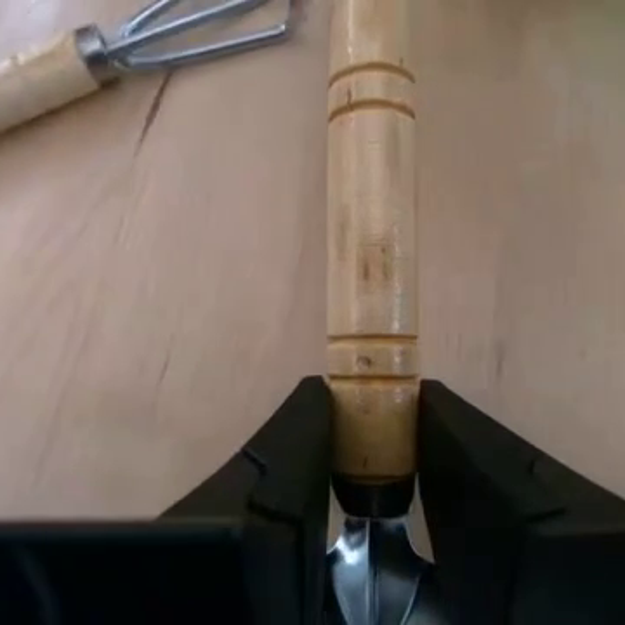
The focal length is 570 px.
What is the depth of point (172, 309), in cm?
13.8
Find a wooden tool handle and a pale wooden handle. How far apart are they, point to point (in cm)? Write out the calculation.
Wooden tool handle: at (370, 136), depth: about 10.5 cm
Pale wooden handle: at (32, 84), depth: about 15.4 cm
Difference across the image: about 9.3 cm
Depth difference = 15.4 - 10.5 = 4.9 cm
Distance = sqrt(difference across the image^2 + depth difference^2) = sqrt(9.3^2 + 4.9^2) = 10.5 cm
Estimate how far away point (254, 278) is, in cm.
13.8
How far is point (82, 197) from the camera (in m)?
0.153
